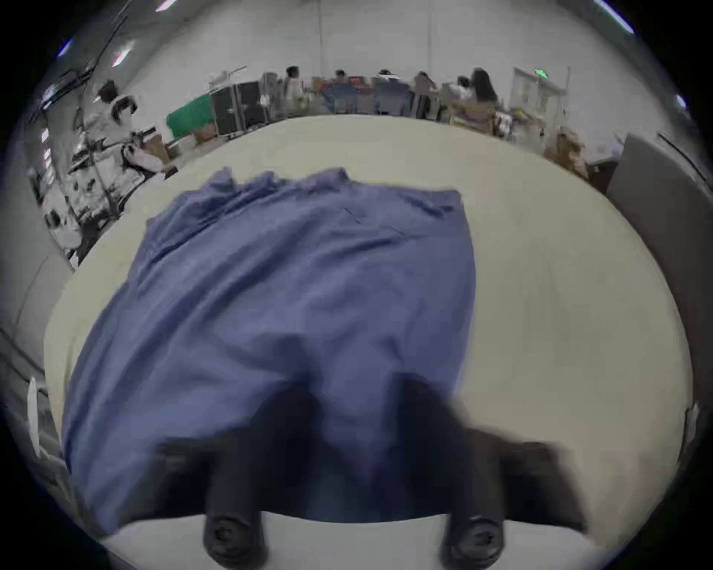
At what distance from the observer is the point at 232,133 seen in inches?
130.27

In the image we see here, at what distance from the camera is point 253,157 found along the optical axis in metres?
0.38

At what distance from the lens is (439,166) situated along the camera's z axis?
12.17 inches

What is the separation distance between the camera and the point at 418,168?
0.29m

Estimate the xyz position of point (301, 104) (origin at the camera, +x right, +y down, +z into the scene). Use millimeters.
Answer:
(-883, -2927, 2489)

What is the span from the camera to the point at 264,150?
1.359 feet

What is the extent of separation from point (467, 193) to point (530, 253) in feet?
0.40

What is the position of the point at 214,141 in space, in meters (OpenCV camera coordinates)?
(-3.912, -4.002, 4.042)

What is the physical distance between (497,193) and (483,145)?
448mm

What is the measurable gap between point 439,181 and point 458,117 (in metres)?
2.70

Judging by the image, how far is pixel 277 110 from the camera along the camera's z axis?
2409 mm

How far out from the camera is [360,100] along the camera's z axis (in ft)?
7.76

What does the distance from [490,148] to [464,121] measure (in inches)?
87.38

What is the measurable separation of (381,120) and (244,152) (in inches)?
23.31

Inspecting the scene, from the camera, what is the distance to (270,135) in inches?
22.34

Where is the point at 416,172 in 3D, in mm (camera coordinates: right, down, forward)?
(91, -174, 284)

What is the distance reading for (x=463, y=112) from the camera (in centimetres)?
176.8

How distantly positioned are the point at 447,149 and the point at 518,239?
1.106 ft
